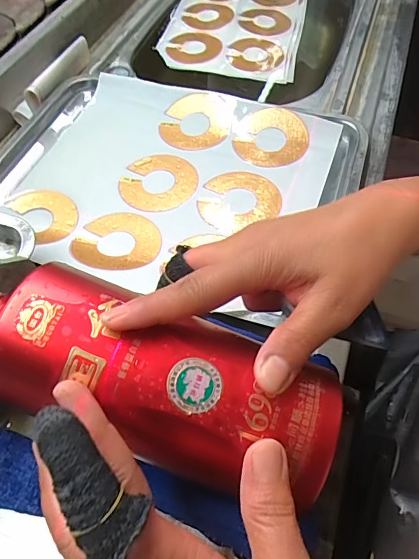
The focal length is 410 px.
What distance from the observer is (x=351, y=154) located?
438 millimetres

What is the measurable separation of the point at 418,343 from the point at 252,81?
16.33 inches

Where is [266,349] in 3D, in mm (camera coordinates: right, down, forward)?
(27, 33, 194)

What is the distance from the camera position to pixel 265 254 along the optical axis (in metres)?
0.211

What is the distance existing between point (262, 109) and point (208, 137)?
0.234 feet

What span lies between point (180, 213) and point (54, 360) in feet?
0.813

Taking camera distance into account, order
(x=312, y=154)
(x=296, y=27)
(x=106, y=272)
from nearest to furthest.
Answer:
(x=106, y=272)
(x=312, y=154)
(x=296, y=27)

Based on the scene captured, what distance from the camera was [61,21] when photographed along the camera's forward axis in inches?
23.13

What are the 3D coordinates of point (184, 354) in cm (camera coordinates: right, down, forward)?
(-1.2, 3.7, 20.1)

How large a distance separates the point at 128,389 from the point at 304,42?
0.690 m

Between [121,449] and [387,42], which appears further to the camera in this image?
[387,42]

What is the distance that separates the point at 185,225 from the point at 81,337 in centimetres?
22.8

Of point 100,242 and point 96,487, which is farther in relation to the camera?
point 100,242

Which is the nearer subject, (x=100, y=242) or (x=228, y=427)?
(x=228, y=427)

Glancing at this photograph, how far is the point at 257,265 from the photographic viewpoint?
0.684 feet

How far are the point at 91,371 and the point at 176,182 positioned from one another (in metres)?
0.291

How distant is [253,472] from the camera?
17.4cm

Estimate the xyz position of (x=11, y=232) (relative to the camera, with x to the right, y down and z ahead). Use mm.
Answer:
(-163, -39, 338)

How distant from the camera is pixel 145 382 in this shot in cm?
19.3

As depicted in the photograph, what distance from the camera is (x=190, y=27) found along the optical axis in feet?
2.197

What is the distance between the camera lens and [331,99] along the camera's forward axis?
0.508 metres

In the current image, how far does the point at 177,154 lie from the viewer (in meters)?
0.469

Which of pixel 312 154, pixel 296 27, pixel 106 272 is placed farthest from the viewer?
pixel 296 27
